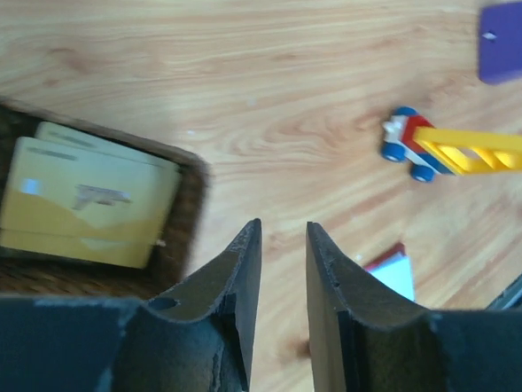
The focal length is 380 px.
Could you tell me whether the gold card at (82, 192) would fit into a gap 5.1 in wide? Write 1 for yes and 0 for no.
1

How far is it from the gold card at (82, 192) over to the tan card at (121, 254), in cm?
Looks like 4.8 cm.

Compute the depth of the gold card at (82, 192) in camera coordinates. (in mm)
It's roughly 238 mm from the lens.

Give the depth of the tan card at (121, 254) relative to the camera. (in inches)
About 10.0 in.

